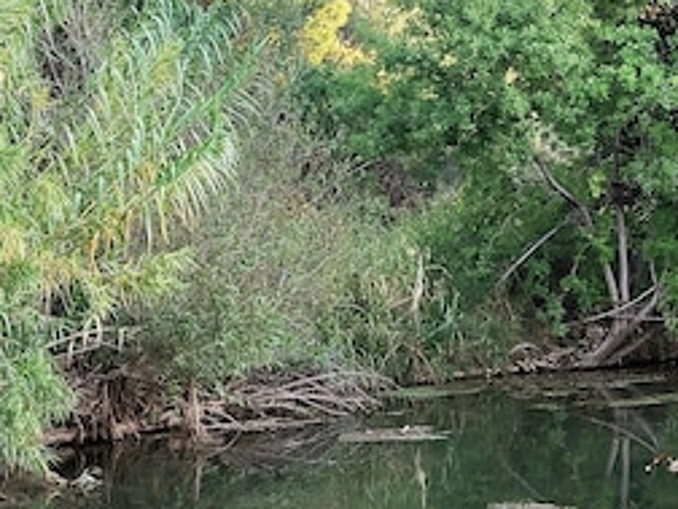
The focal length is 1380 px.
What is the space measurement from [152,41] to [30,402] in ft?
9.06

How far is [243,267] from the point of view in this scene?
11.7 m

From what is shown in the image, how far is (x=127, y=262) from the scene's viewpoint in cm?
1078

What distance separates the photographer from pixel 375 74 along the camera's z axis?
18.0 meters

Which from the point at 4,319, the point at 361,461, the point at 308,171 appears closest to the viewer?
the point at 4,319

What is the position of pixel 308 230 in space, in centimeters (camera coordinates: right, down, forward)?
(-28, -23, 1296)

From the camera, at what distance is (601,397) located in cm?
1442

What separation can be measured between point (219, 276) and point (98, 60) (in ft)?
6.56

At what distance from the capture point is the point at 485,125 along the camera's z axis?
634 inches

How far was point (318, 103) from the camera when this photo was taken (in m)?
19.3

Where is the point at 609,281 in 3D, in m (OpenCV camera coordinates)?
(3.28, 0.33, 16.55)

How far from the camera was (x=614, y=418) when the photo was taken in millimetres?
13134

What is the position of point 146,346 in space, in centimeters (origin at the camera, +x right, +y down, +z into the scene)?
(-159, 76, 1165)

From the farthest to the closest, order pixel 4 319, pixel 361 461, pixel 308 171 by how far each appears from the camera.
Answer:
pixel 308 171 → pixel 361 461 → pixel 4 319

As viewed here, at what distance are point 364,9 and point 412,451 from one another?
18112 mm

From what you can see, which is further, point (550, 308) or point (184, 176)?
point (550, 308)

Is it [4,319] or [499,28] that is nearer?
[4,319]

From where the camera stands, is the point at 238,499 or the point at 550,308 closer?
the point at 238,499

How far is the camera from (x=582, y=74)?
15695 millimetres

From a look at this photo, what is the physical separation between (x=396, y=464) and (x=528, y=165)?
19.4ft

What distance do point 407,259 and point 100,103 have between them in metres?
5.64

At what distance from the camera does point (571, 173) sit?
16505mm

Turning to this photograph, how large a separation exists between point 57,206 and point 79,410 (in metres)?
2.76
